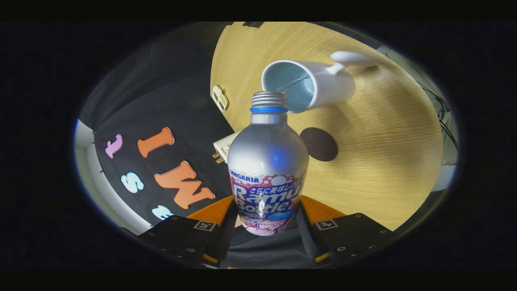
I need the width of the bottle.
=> I'd say 59 mm.
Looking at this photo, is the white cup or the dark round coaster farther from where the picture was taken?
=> Probably the dark round coaster.
